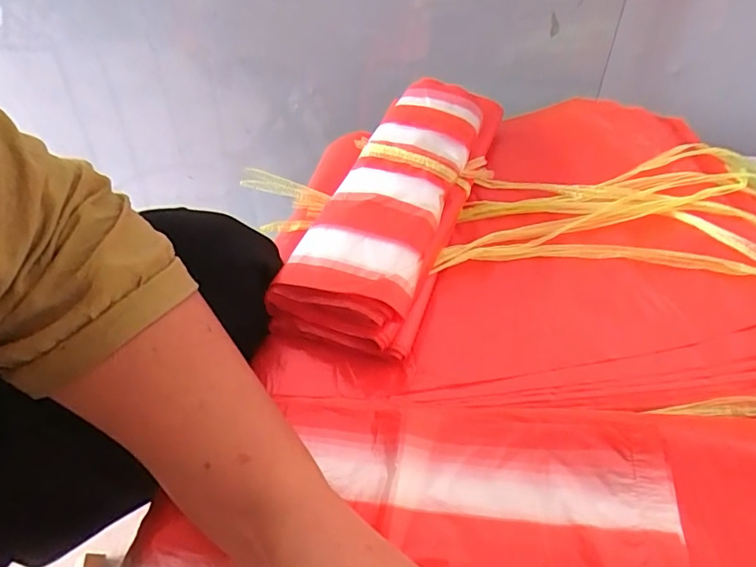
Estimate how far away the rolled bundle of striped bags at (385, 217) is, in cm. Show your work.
Edges: (434, 79), (330, 341)
Physical size ≈ 26.2 cm
Size in pixels = sqrt((434 - 330)^2 + (341 - 79)^2) = 282 px
Focal length ≈ 500 px
Depth = focal length * physical size / size in pixels = 500 * 26.2 / 282 = 46.5 cm
